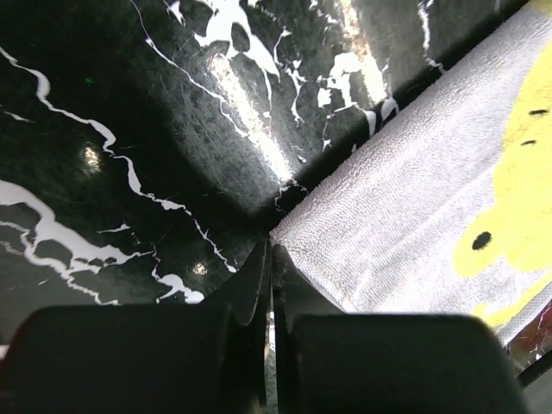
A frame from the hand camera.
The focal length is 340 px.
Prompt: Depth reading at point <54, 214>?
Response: About 12.3 cm.

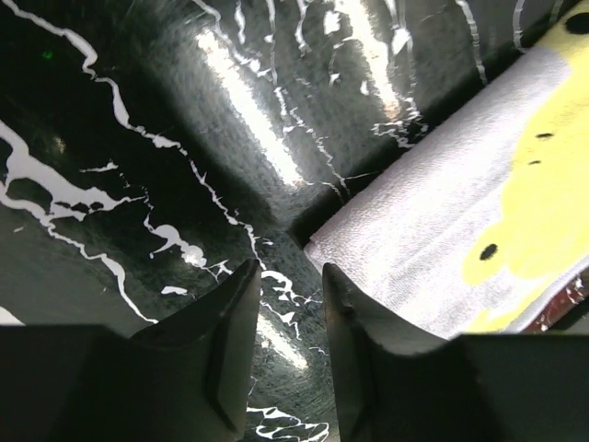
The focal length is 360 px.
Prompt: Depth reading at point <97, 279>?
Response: About 14.4 cm.

